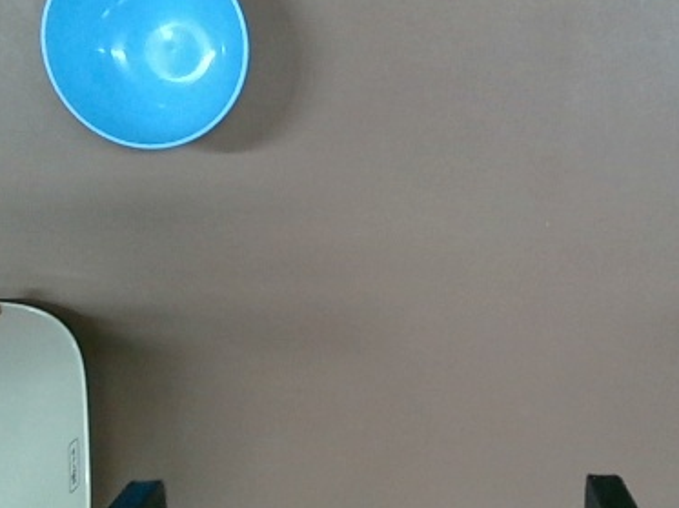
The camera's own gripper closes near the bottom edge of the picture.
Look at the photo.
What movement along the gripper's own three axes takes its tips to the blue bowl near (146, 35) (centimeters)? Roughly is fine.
Left: 19 cm, up: 17 cm, forward: 35 cm.
